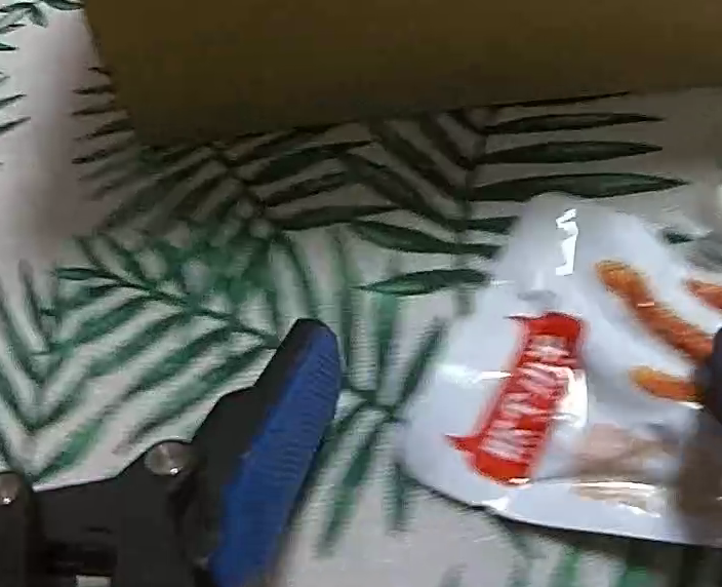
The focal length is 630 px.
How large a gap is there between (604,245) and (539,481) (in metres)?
0.057

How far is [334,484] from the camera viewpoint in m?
0.125

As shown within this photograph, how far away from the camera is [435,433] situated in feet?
0.416

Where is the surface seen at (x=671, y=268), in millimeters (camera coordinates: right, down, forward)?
(72, -4, 134)

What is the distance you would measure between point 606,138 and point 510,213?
0.125 ft

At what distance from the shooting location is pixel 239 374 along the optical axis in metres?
0.137

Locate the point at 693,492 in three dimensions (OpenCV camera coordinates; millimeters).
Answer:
(62, 42, 108)

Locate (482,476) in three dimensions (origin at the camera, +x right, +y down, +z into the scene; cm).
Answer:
(2.2, 3.7, 12.1)

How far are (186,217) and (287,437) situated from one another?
0.076 metres

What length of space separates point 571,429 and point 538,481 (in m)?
0.013

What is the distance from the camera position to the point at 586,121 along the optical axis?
0.161 metres

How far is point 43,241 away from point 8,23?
10.8cm

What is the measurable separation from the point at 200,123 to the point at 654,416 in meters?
0.129

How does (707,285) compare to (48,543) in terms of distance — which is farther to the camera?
(707,285)

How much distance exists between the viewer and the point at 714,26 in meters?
0.138

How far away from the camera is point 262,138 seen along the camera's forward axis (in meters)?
0.165

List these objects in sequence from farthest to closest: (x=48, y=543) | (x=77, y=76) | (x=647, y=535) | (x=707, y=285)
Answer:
1. (x=77, y=76)
2. (x=707, y=285)
3. (x=647, y=535)
4. (x=48, y=543)

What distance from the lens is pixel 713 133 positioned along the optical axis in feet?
0.511

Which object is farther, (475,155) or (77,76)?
(77,76)

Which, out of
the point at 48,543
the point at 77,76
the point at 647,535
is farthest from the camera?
the point at 77,76

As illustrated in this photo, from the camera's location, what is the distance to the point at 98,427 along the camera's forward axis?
0.133 m

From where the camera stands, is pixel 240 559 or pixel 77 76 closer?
pixel 240 559

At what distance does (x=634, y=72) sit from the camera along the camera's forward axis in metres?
0.155
